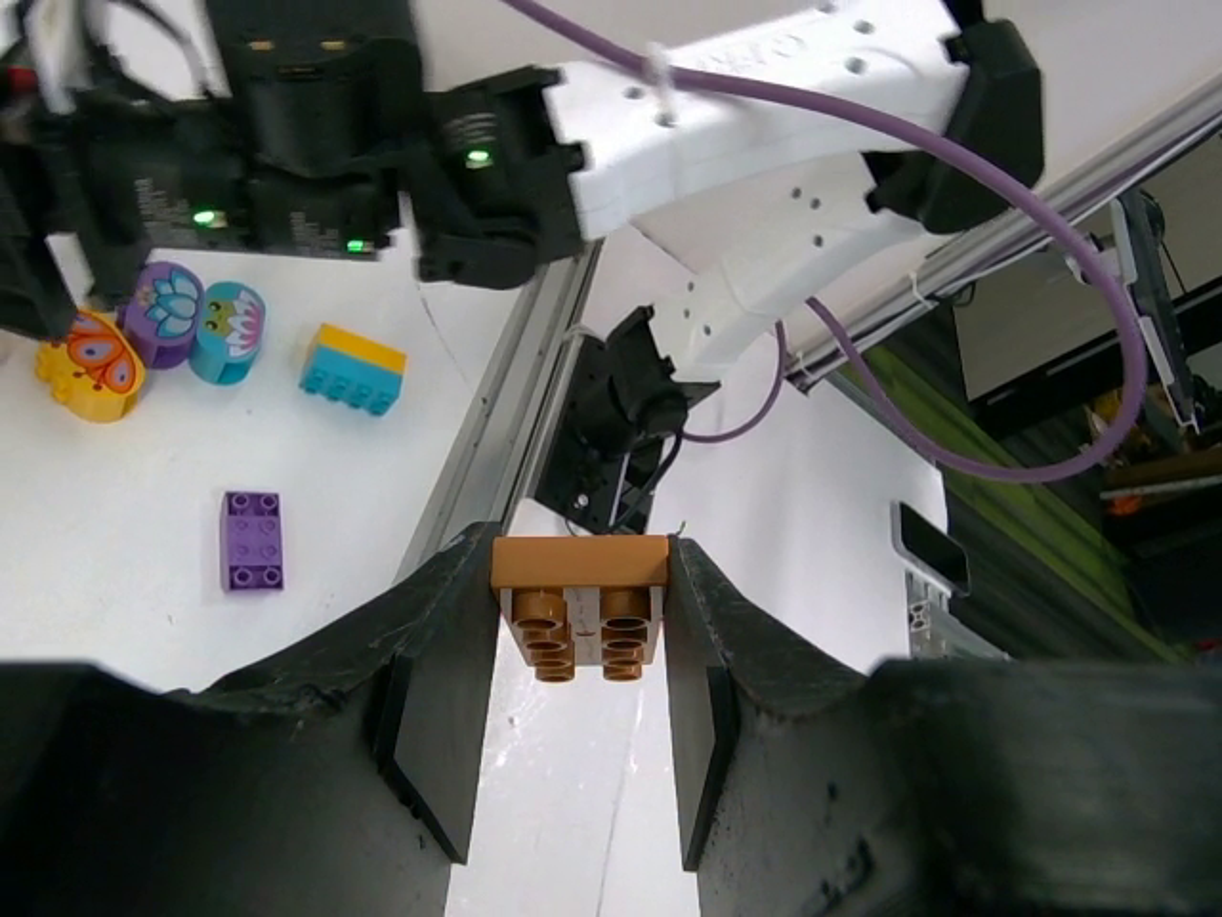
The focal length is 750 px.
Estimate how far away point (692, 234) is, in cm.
84.4
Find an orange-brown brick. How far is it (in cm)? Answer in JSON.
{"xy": [583, 604], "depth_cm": 14.1}
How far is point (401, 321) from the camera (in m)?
0.608
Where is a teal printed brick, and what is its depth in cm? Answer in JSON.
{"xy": [226, 335], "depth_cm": 47.9}
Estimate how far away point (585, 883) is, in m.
0.502
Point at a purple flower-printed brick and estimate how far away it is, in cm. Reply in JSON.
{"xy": [165, 312], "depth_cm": 46.0}
